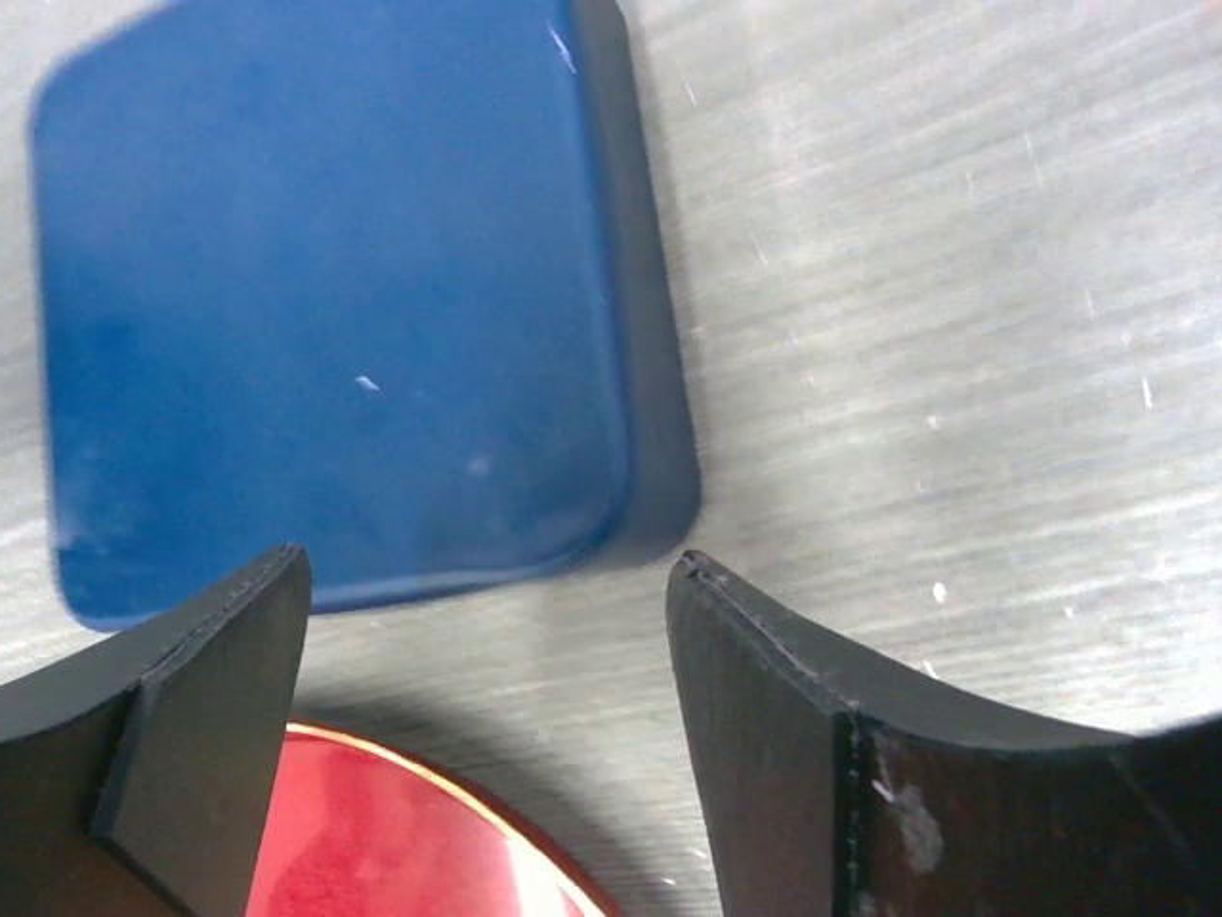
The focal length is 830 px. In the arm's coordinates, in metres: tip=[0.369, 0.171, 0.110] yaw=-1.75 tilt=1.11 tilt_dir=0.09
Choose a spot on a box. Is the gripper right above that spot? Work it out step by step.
Box: pixel (329, 325)
Going straight down, the gripper lands at: (550, 575)
Gap right in the picture ≈ -0.057 m
Gap up in the picture ≈ 0.064 m
Picture right, in the arm's axes = (cos(yaw), sin(yaw)) = (cos(-1.75), sin(-1.75)) = (-0.178, -0.984)
Picture up, in the arm's axes = (-sin(yaw), cos(yaw)) = (0.984, -0.178)
Move = gap right × picture right + gap up × picture up = -0.057 × (-0.178, -0.984) + 0.064 × (0.984, -0.178) = (0.073, 0.045) m
New position = tip + move = (0.369, 0.171) + (0.073, 0.045) = (0.442, 0.216) m
Distance to move = √(0.073² + 0.045²) = 0.086 m
Lined up (within 0.02 m)? 0.086 ≥ 0.02, so no
